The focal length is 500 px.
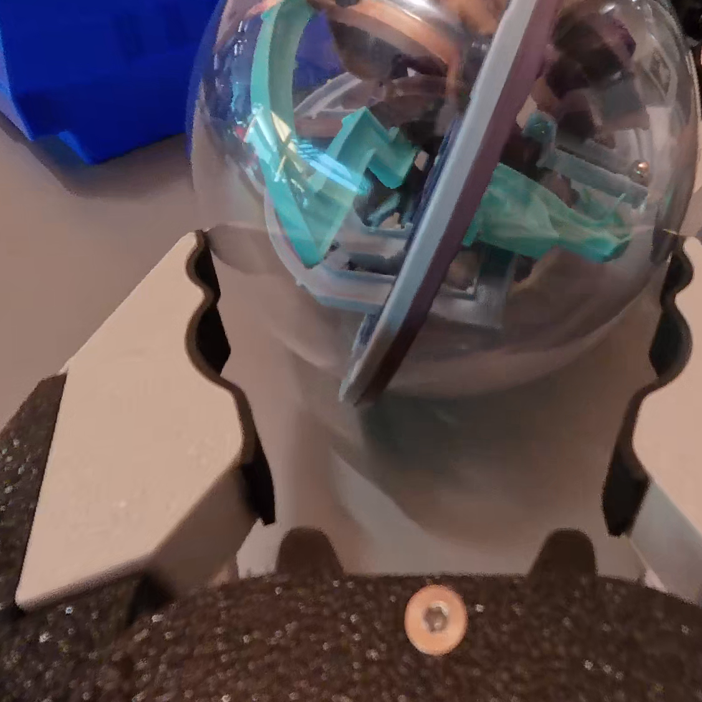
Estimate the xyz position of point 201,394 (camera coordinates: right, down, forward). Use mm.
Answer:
(-22, 6, 88)

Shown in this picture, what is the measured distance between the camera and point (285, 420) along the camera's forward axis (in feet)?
0.675

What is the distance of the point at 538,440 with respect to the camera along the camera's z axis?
197mm

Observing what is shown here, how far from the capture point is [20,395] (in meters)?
0.216

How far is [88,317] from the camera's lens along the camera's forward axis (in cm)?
23.5

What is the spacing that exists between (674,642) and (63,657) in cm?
6.1

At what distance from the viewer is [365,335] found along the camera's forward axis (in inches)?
4.23

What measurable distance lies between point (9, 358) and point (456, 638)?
0.222m

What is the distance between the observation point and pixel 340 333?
0.379 ft

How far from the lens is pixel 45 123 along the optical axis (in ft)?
0.839

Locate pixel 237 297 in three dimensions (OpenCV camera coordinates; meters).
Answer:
(-0.048, -0.027, 0.238)

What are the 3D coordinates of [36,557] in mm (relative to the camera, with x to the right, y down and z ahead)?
(-35, 23, 71)

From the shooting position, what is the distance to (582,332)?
0.375 ft

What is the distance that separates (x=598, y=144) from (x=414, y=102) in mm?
42

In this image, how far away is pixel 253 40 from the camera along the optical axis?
110 mm
